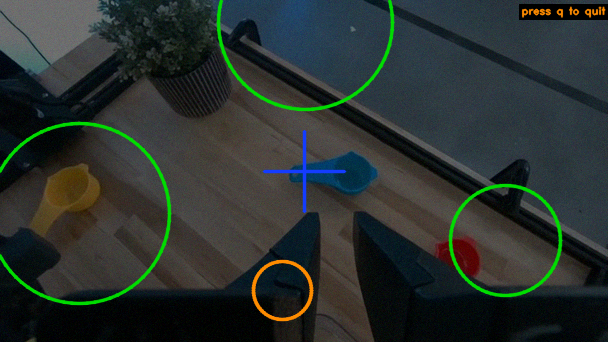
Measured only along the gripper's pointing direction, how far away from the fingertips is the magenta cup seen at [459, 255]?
~285 mm
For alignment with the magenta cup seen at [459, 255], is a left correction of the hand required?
no
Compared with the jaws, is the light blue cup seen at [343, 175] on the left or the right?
right
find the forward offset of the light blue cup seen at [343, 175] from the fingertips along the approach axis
~379 mm
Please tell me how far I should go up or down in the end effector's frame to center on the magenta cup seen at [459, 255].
down: 220 mm
